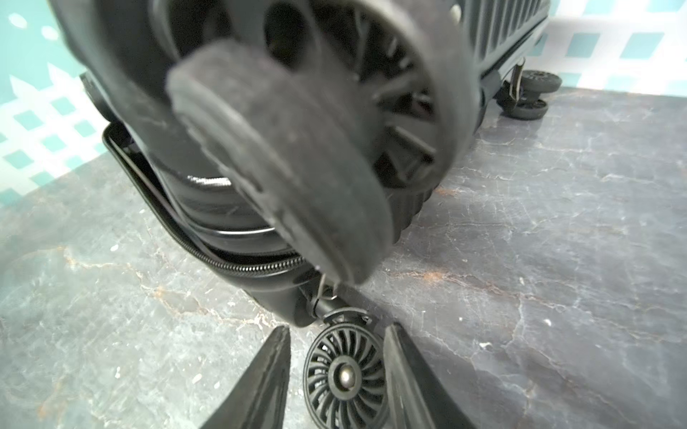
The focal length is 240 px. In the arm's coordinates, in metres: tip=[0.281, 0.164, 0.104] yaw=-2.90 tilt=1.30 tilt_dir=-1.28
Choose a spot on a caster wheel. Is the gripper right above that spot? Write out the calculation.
Caster wheel: pixel (540, 82)
Where the gripper would land: (365, 404)
Error right in the image ≈ 0.258 m
Error up in the image ≈ 0.302 m
Image right, in the arm's axes = (cos(yaw), sin(yaw)) = (cos(-2.90), sin(-2.90)) = (-0.971, -0.239)
Image up, in the arm's axes = (-sin(yaw), cos(yaw)) = (0.239, -0.971)
Move = error right × image right + error up × image up = 0.258 × (-0.971, -0.239) + 0.302 × (0.239, -0.971) = (-0.178, -0.355) m
Target = tip + move = (0.281, 0.164) + (-0.178, -0.355) = (0.103, -0.191) m
Distance to move = √((-0.178)² + (-0.355)²) = 0.397 m
Lined up (within 0.02 m)? 0.397 ≥ 0.02, so no
